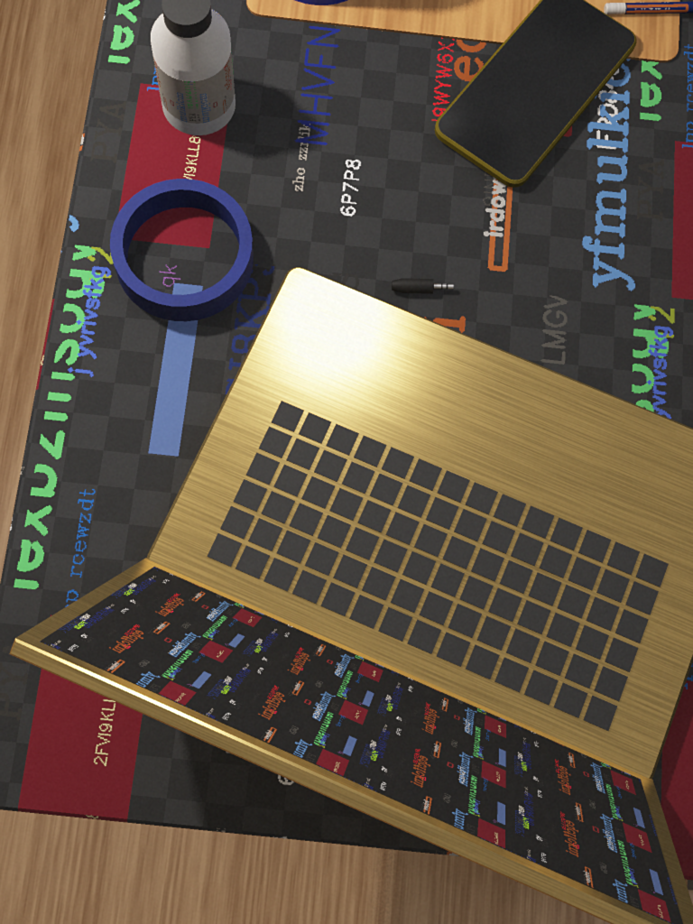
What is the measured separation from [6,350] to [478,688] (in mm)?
1133

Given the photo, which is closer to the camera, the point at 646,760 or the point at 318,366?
the point at 646,760

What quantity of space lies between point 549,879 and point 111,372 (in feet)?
1.42

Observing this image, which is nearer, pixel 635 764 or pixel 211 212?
pixel 635 764

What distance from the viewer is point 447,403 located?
0.80 metres

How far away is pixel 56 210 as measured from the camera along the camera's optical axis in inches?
69.26

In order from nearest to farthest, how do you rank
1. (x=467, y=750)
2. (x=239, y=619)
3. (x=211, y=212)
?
(x=467, y=750) → (x=239, y=619) → (x=211, y=212)

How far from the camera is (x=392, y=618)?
75.2 cm

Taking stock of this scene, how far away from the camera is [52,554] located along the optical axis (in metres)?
0.77

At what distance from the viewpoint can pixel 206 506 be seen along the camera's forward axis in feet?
2.52

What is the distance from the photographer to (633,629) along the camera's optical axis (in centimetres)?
75.6

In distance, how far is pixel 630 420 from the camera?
797 mm

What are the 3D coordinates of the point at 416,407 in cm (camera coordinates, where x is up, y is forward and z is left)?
(3.5, 79.4, -4.5)

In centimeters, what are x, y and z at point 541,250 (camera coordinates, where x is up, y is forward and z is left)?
(14.4, 84.4, -13.3)

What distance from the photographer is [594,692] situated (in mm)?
745

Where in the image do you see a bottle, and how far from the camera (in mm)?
(194,66), 786 mm

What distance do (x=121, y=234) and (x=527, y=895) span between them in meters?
1.04

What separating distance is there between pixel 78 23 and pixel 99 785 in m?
1.43
